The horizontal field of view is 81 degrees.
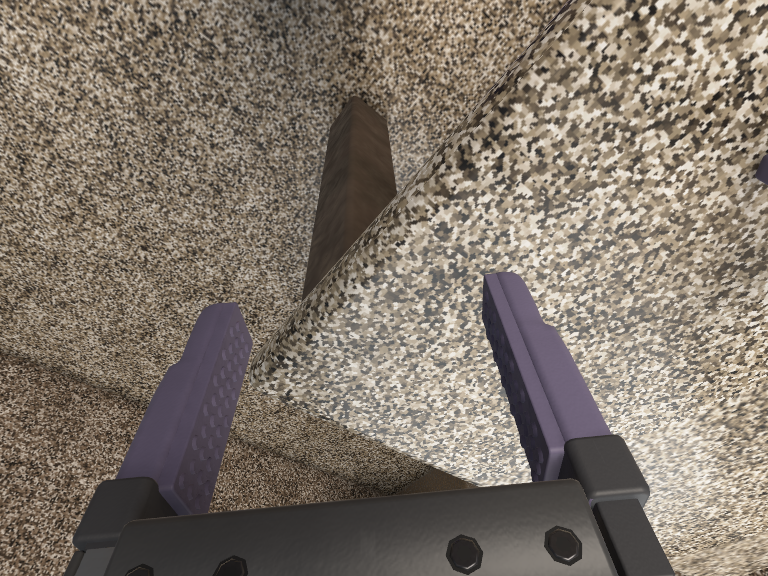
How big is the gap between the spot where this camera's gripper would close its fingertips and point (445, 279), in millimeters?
232

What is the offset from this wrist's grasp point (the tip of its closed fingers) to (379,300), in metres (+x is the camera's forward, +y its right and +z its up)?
(0.235, 0.002, -0.004)

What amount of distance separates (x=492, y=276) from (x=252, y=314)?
1.343 m

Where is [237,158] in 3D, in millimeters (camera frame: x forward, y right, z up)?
(1084, -355, 314)

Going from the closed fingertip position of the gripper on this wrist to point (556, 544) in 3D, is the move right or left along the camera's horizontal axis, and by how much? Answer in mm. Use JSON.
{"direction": "right", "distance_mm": 29}

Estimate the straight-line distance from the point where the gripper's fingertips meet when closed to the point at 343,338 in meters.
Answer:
0.264

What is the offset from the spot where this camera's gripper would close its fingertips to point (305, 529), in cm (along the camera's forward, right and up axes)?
(-6.6, -0.5, -2.8)

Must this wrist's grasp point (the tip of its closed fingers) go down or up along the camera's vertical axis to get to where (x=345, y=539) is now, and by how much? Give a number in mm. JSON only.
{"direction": "down", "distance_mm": 29}

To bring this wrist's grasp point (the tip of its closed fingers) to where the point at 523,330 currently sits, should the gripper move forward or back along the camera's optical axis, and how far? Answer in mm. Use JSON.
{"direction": "back", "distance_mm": 26}

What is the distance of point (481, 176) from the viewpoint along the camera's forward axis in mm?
303

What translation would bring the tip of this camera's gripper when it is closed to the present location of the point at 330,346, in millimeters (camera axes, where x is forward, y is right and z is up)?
(265, -41, -46)

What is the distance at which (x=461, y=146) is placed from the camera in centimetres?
29.9

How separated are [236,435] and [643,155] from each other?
1784 mm

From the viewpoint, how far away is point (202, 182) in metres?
1.118

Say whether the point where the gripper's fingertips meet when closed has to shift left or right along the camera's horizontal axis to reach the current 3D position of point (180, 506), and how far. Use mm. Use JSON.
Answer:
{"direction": "left", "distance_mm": 33}

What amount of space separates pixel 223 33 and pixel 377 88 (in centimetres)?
33.5

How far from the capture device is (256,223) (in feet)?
3.919

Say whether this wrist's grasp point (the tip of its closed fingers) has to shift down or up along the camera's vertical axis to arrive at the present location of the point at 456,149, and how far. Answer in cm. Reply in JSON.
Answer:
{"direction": "up", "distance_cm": 10.0}

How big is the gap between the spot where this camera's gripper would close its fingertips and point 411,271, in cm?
22.1

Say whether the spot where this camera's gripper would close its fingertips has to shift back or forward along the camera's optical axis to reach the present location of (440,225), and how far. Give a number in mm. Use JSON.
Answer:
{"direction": "forward", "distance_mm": 195}
